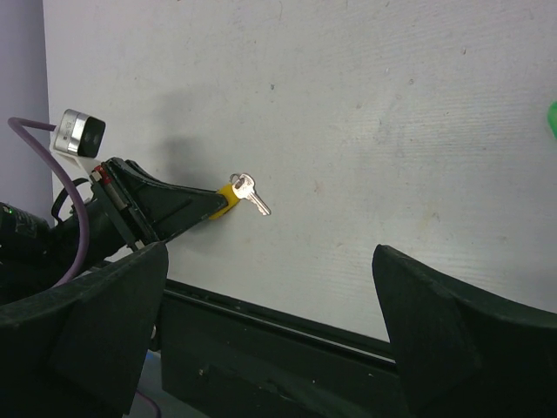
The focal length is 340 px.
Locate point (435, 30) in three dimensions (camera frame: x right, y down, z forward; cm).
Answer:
(11.4, -12.7, 24.3)

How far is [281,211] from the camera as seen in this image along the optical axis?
0.335 metres

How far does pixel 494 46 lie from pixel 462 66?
0.068 ft

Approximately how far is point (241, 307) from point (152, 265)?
10.24 inches

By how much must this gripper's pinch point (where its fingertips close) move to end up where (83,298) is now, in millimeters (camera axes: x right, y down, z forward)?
(-45, 4, -65)

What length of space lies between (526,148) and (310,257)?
18.4cm

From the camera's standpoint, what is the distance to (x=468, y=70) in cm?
23.2

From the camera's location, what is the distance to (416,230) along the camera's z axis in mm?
260

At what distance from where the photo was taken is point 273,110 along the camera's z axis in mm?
332

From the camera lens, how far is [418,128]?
25.4 cm

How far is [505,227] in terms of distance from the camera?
0.225 m

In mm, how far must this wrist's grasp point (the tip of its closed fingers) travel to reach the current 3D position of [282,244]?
188

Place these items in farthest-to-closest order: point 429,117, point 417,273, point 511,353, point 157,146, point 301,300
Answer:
point 157,146
point 301,300
point 429,117
point 417,273
point 511,353

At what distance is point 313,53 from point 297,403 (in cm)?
33.1

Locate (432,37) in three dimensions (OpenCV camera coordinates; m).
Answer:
(0.112, -0.123, 0.244)

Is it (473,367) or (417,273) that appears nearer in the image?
(473,367)

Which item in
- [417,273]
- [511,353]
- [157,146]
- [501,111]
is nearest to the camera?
[511,353]

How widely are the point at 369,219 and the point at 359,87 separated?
0.356ft

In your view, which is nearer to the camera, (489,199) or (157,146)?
(489,199)

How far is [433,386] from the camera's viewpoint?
0.307 feet

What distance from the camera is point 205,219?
0.400 meters

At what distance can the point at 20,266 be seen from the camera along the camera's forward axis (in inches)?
12.05

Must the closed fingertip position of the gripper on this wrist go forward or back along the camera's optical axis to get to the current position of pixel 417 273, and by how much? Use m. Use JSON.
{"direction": "back", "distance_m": 0.043}

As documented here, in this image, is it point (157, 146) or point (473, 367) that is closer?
point (473, 367)

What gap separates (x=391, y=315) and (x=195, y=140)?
331 millimetres

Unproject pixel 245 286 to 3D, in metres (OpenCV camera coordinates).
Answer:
(-0.033, 0.084, 0.369)

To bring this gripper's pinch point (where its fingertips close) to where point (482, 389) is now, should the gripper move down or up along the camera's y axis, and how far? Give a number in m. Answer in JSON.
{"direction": "down", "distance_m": 0.020}
